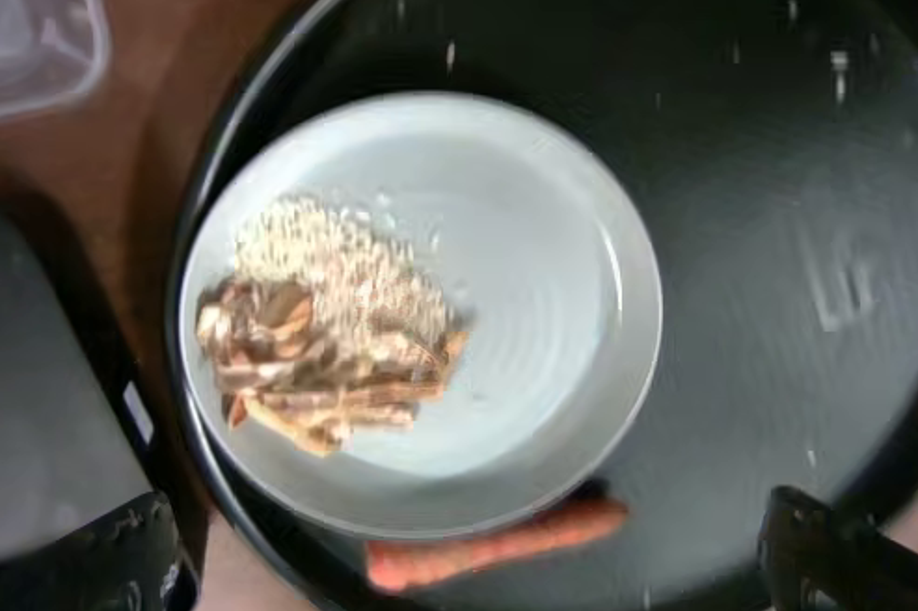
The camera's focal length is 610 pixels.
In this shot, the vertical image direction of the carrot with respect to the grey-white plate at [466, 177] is down.
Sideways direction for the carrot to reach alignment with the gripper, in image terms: right.
